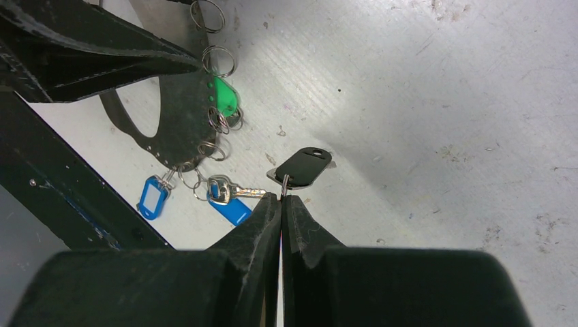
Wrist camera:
Q1. What's the depth of pixel (512, 231) in this frame?
A1. Looks like 18.9 centimetres.

Q2. From the camera, how far is the black tag seen at (303, 165)?
A2. Around 16.5 centimetres.

Q3. From the camera's viewpoint, is pixel (284, 66) closer in than pixel (340, 231)?
A3. Yes.

